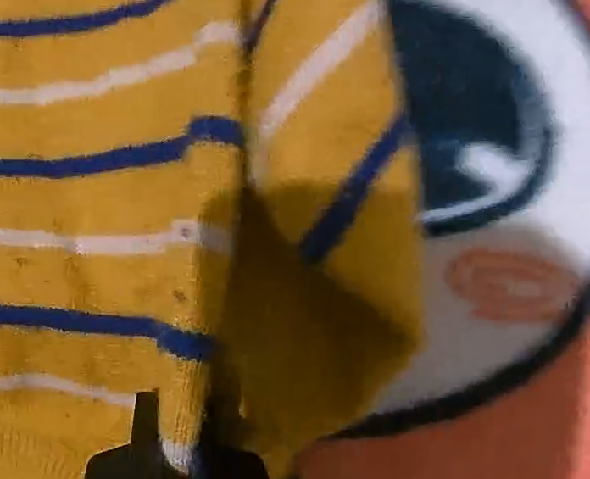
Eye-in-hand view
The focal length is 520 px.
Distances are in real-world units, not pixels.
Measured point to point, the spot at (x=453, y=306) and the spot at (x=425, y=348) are 0.5 in apart.
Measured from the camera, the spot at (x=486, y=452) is 5.1 in away.
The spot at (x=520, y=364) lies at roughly 5.2 in from the camera.
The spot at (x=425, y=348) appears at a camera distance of 5.5 in.
